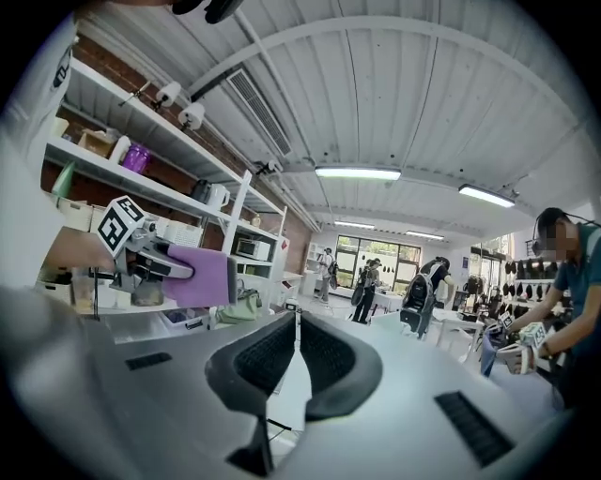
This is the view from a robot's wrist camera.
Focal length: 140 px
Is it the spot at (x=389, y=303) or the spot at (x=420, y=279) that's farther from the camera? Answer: the spot at (x=389, y=303)
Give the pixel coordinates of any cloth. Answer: (x=202, y=275)
